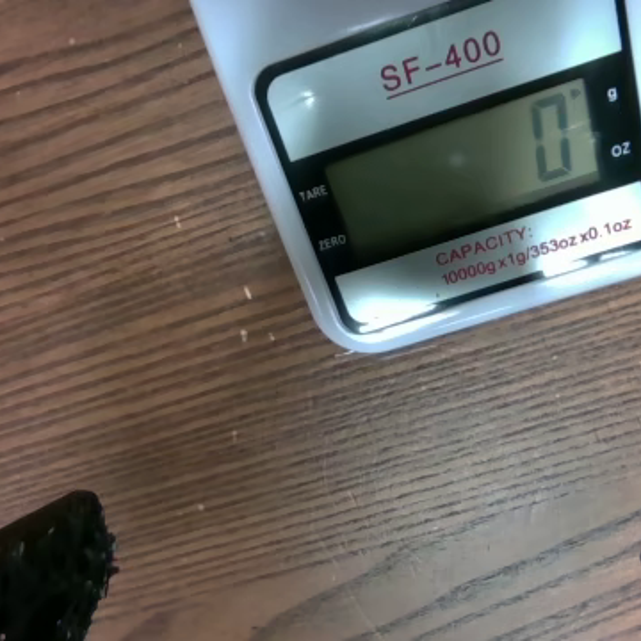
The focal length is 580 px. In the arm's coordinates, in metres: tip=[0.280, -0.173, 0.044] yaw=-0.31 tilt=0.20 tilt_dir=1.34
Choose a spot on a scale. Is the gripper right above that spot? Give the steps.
Scale: pixel (519, 150)
Going straight down, the gripper lands at: (392, 402)
Gap right in the image ≈ 0.024 m
Gap up in the image ≈ 0.061 m
Image right, in the arm's axes = (cos(yaw), sin(yaw)) = (cos(-0.31), sin(-0.31)) = (0.952, -0.305)
Image up, in the arm's axes = (-sin(yaw), cos(yaw)) = (0.305, 0.952)
Move = gap right * image right + gap up * image up = 0.024 * (0.952, -0.305) + 0.061 * (0.305, 0.952) = (0.041, 0.051) m
Target = tip + move = (0.280, -0.173) + (0.041, 0.051) = (0.321, -0.122) m
Distance to move = sqrt(0.041^2 + 0.051^2) = 0.065 m
Lined up (within 0.02 m)? 0.065 >= 0.02, so no
